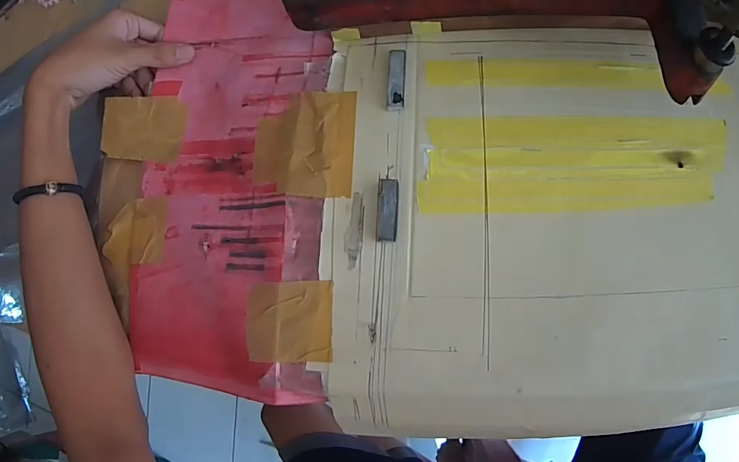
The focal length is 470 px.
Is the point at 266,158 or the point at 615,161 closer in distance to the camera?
the point at 615,161

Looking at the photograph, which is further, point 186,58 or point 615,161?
point 186,58

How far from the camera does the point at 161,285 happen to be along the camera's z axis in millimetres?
297

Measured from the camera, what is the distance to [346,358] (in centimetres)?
26.2

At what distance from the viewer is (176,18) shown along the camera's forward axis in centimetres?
33.7

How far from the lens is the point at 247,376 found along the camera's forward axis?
0.880ft

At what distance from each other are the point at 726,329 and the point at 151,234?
376mm

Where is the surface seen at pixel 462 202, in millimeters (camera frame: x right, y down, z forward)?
(54, -16, 270)

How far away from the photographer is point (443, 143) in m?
0.28

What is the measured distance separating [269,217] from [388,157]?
8.2 cm

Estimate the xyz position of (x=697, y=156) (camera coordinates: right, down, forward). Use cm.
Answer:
(20.9, -4.3, 24.5)

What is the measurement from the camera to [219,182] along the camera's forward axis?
0.31 m

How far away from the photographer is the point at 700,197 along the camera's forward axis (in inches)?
9.40

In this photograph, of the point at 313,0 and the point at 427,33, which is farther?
the point at 427,33

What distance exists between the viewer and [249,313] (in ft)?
0.90

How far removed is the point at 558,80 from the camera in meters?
0.28

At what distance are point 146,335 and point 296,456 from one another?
1.157 ft

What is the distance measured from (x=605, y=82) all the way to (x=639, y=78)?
0.086 ft

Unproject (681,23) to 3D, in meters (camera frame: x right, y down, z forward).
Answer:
(0.177, -0.113, 0.204)

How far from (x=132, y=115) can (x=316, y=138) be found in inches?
6.08

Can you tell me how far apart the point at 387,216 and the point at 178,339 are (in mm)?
158
